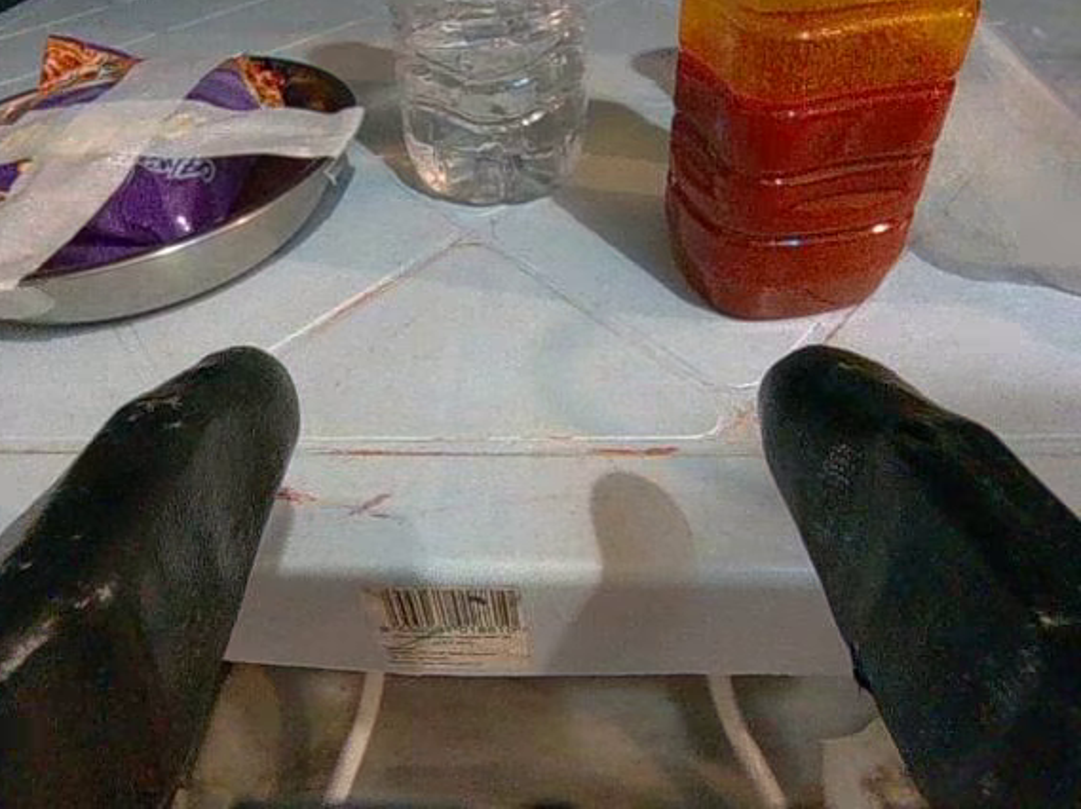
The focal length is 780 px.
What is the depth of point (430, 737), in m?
0.844
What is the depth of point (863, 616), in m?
0.077
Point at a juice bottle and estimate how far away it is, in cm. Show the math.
Pixel: (834, 109)
Opposite edges: (675, 93), (949, 113)
Apparent size = sqrt((949 - 675)**2 + (113 - 93)**2) = 275 px
True size ~ 5.9 cm
Depth = focal length * true size / apparent size = 780 * 5.9 / 275 = 16.7 cm
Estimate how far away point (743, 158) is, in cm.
17.3
